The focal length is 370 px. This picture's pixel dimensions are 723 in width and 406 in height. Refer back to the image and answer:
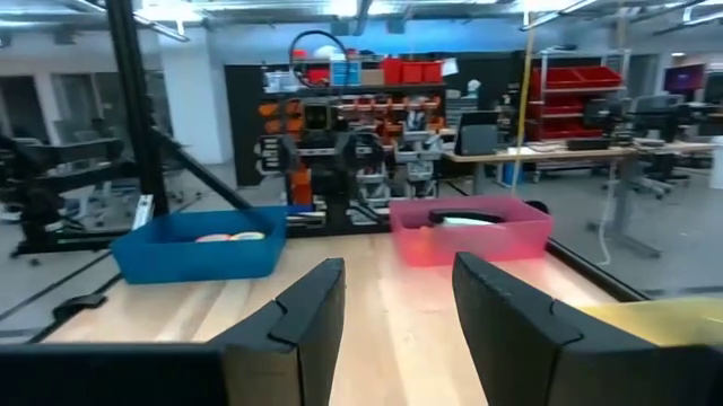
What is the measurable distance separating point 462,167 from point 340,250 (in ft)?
6.821

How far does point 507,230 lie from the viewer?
1.940 feet

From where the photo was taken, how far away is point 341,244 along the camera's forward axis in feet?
2.351

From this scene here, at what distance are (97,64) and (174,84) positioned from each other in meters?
0.820

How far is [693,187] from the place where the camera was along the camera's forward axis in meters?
4.115

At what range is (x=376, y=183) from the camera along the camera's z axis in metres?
2.451

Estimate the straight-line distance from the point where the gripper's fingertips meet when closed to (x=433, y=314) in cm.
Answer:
38.3

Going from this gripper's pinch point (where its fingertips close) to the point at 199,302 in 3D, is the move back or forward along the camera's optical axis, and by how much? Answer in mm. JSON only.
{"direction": "forward", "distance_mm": 408}

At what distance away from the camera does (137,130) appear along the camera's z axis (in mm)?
678

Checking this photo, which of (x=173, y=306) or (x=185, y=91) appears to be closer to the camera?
(x=173, y=306)

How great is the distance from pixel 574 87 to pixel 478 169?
300.9 cm

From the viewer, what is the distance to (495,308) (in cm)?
7.8

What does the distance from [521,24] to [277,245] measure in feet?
16.385

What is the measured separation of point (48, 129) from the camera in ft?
13.847

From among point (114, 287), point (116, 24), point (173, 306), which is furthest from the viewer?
point (116, 24)

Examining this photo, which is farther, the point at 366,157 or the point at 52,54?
the point at 52,54

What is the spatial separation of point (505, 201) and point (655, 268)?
2.309m

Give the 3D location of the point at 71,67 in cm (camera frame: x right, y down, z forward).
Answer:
(-338.0, -159.9, 417.9)

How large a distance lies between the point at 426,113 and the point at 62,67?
14.489 ft

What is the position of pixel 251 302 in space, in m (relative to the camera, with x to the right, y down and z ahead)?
(-0.158, 0.138, 0.511)

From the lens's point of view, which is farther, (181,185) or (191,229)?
(181,185)

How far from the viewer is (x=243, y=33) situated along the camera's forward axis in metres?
4.648

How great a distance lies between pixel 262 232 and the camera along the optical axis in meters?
0.740

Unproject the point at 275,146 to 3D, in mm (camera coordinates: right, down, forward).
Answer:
(-139, -93, 574)

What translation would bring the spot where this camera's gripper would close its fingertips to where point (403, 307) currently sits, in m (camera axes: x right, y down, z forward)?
(0.043, 0.118, 0.376)

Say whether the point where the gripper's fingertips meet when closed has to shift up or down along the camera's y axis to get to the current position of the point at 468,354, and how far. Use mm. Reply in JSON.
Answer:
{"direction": "down", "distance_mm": 141}

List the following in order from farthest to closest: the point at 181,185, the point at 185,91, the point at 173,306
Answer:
1. the point at 185,91
2. the point at 181,185
3. the point at 173,306
